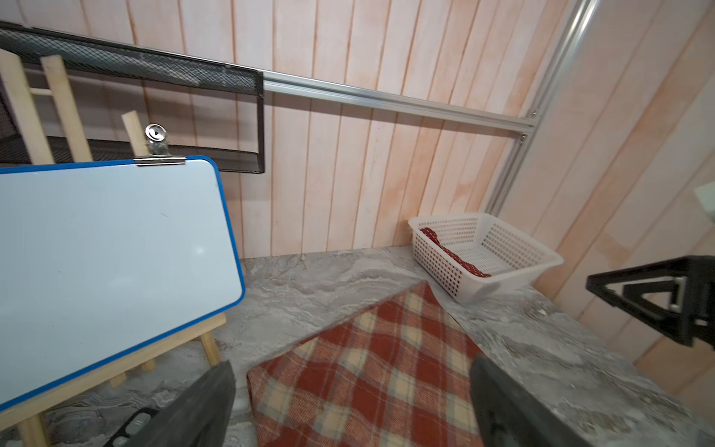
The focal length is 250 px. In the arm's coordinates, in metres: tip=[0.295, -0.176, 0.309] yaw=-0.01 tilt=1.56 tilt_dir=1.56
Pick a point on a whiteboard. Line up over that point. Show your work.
Whiteboard: pixel (120, 266)
Where the gripper would land: below the image
Error right in the image ≈ -0.255 m
Error up in the image ≈ 0.180 m
Image right, in the arm's axes = (cos(yaw), sin(yaw)) = (cos(-0.01), sin(-0.01)) = (1.000, -0.010)
Image up, in the arm's axes = (-sin(yaw), cos(yaw)) = (0.010, 1.000)
Move = error right × image right + error up × image up = -0.255 × (1.000, -0.010) + 0.180 × (0.010, 1.000) = (-0.253, 0.183) m
Target = tip + move = (0.295, -0.176) + (-0.253, 0.183) = (0.042, 0.007) m
Length of the move = √((-0.253)² + 0.183²) = 0.312 m
Lined up already (within 0.02 m)? 0.312 ≥ 0.02, so no
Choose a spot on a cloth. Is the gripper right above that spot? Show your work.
Cloth: pixel (371, 384)
Where the gripper would land: below the image
Error right in the image ≈ 0.072 m
Error up in the image ≈ 0.175 m
Image right, in the arm's axes = (cos(yaw), sin(yaw)) = (cos(-0.01), sin(-0.01)) = (1.000, -0.010)
Image up, in the arm's axes = (-sin(yaw), cos(yaw)) = (0.010, 1.000)
Move = error right × image right + error up × image up = 0.072 × (1.000, -0.010) + 0.175 × (0.010, 1.000) = (0.074, 0.174) m
Target = tip + move = (0.295, -0.176) + (0.074, 0.174) = (0.369, -0.002) m
Length of the move = √(0.074² + 0.174²) = 0.189 m
Lined up (within 0.02 m)? 0.189 ≥ 0.02, so no
